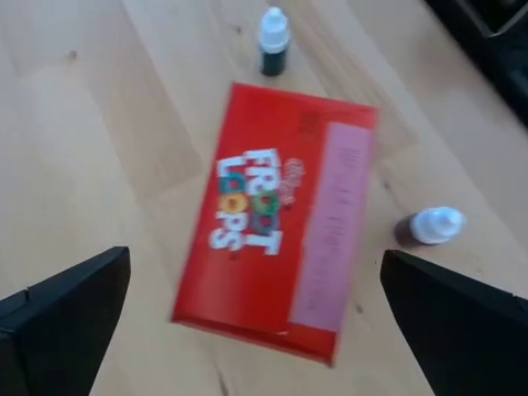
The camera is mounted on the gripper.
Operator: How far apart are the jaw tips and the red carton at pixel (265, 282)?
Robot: 2.1 centimetres
